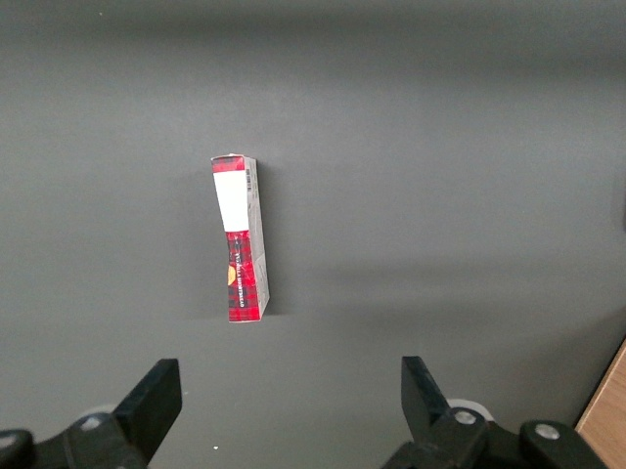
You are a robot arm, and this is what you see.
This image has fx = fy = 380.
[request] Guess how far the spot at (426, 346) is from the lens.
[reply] 580 mm.
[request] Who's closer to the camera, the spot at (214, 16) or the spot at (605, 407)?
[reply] The spot at (214, 16).
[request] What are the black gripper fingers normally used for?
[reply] They are used to grasp and hold objects.
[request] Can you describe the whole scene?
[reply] A slim box with white panels and a red plaid pattern rests on a plain grey surface. Two black gripper fingers reach in from the bottom edge, and a piece of something with a wood-like finish shows at the lower right. Soft shadows fall across the grey surface.
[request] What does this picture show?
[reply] A narrow red and white box sits on a plain grey surface, with two black gripper fingers at the bottom of the view.
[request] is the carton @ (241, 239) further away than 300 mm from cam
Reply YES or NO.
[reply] YES.
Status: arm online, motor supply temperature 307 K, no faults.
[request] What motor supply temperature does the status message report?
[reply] 307 K
